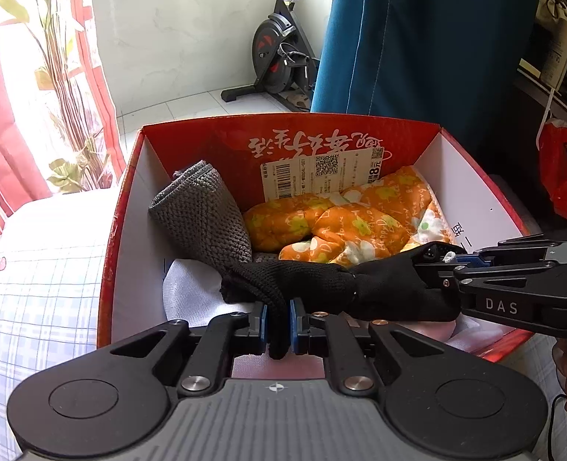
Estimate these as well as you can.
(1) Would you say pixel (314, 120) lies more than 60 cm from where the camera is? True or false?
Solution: False
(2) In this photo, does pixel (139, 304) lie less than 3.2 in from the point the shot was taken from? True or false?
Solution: False
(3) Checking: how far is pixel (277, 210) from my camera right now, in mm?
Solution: 245 mm
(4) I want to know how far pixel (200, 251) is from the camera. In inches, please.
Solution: 7.4 in
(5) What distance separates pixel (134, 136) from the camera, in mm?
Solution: 1319 mm
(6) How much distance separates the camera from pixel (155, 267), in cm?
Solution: 16.4 cm
